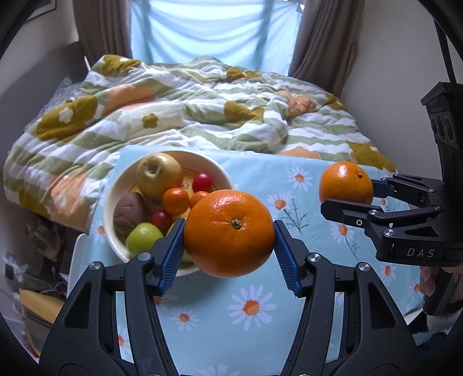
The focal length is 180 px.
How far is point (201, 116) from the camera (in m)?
0.675
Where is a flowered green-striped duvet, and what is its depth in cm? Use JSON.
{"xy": [206, 103], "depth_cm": 68.8}
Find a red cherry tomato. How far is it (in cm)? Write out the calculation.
Pixel: (201, 182)
Endpoints: (192, 182), (211, 182)
Apparent span = 211 − 192 = 19 px
True span ≈ 3.0 cm
Depth = focal length × true span ÷ apparent span = 180 × 3.0 ÷ 19 = 28.4 cm
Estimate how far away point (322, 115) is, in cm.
81.0
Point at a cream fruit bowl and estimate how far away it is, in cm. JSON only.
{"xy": [193, 162], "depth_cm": 29.2}
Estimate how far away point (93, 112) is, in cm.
57.2
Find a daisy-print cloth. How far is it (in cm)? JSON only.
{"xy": [233, 326], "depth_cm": 17.0}
